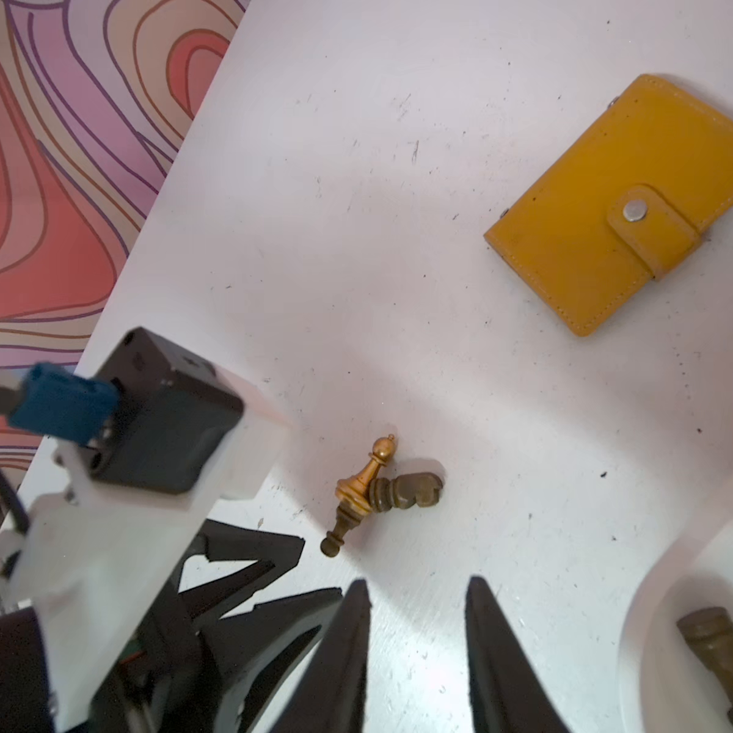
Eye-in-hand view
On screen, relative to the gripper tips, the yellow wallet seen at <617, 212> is higher.
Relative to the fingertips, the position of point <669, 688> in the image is lower.
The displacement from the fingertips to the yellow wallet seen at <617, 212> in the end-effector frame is 9 cm to the right, 6 cm up and 14 cm forward.
